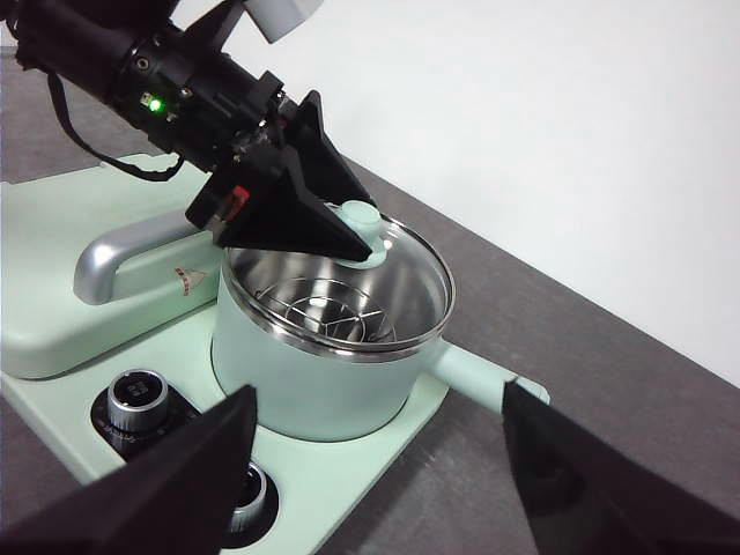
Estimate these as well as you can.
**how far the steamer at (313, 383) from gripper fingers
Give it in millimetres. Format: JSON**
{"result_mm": 192}

